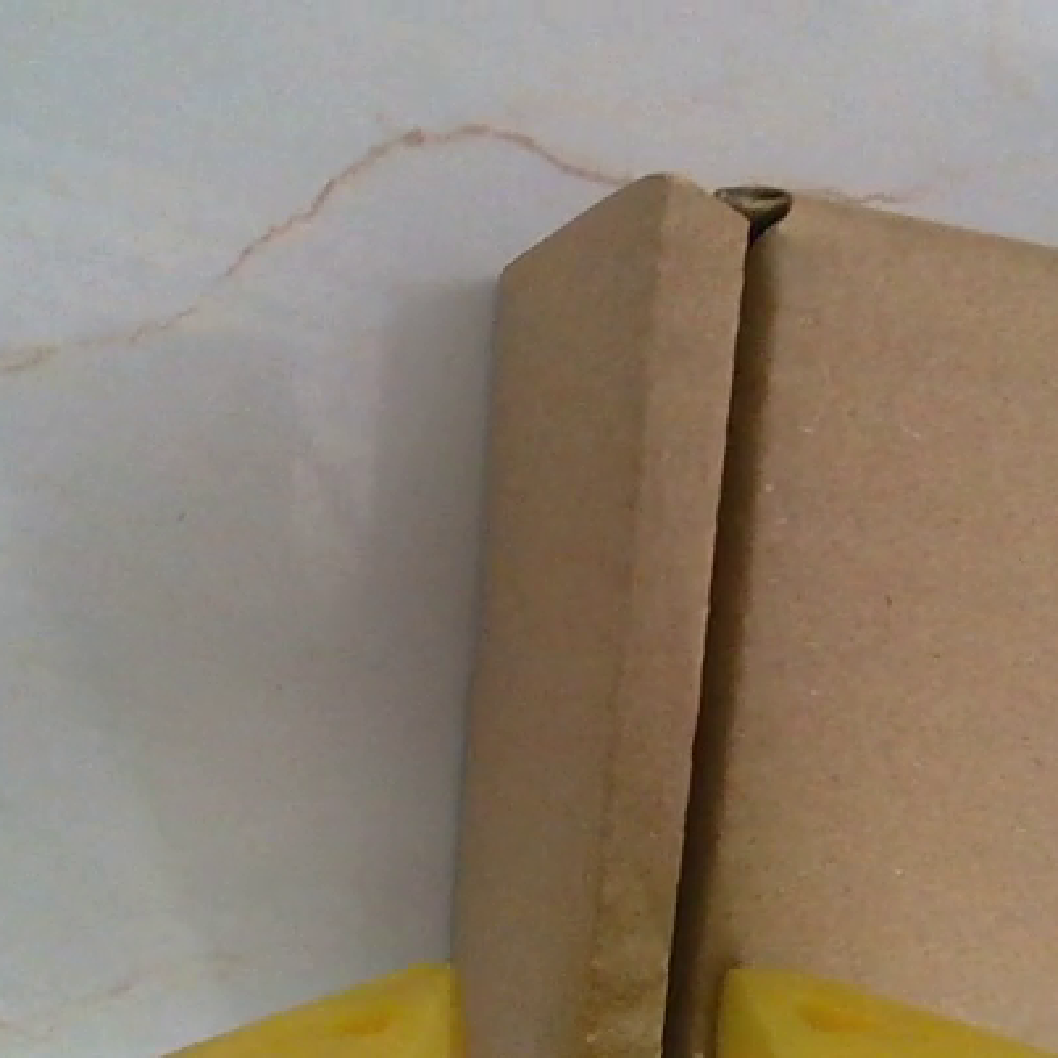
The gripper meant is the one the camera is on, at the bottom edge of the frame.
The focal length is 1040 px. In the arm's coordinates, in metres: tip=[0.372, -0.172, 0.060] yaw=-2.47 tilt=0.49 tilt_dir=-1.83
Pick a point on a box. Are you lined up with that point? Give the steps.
Box: at (948, 659)
Where the gripper would land: (595, 1015)
Gap right in the image ≈ 0.031 m
Gap up in the image ≈ 0.032 m
Image right, in the arm's axes = (cos(yaw), sin(yaw)) = (cos(-2.47), sin(-2.47)) = (-0.783, -0.622)
Image up, in the arm's axes = (-sin(yaw), cos(yaw)) = (0.622, -0.783)
Move = gap right * image right + gap up * image up = 0.031 * (-0.783, -0.622) + 0.032 * (0.622, -0.783) = (-0.004, -0.044) m
Goal = tip + move = (0.372, -0.172) + (-0.004, -0.044) = (0.368, -0.216) m
Length of the move = sqrt((-0.004)^2 + (-0.044)^2) = 0.044 m
Lined up (within 0.02 m)? 0.044 >= 0.02, so no
